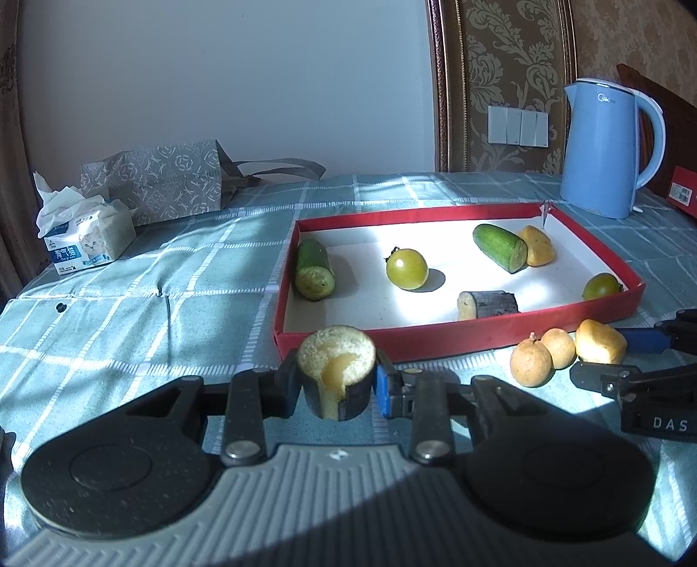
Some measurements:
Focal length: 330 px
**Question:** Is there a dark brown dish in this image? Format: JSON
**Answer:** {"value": false}

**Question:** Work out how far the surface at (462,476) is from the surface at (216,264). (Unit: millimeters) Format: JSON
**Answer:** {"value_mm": 345}

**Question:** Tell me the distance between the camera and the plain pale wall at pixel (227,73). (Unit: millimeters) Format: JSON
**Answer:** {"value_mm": 628}

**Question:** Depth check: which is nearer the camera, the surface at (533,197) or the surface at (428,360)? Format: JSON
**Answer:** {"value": "surface at (428,360)"}

